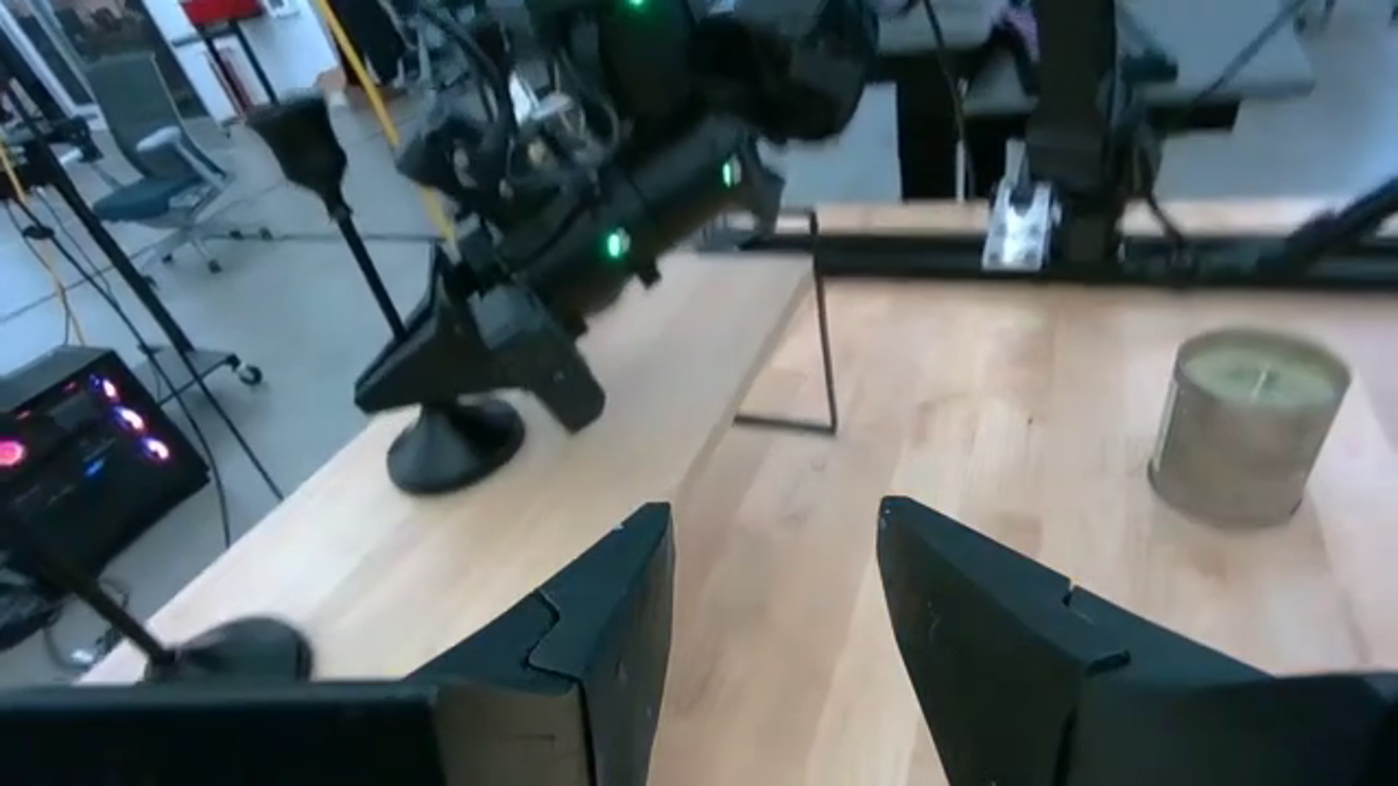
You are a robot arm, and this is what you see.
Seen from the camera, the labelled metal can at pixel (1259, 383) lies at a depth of 373 mm.
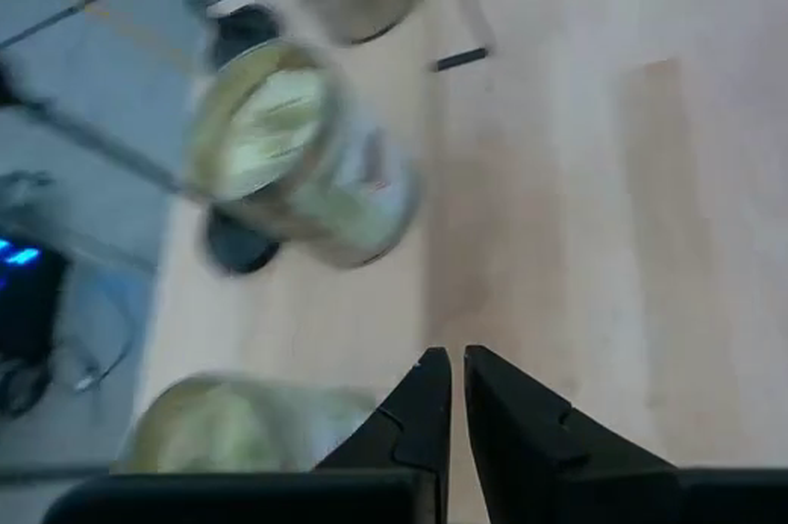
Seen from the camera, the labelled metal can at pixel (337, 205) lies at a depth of 202 mm.
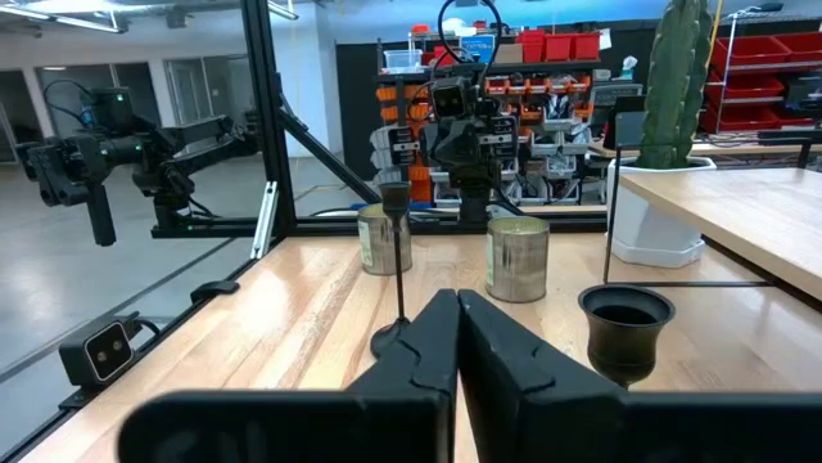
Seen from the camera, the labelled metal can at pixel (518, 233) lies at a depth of 485 mm.
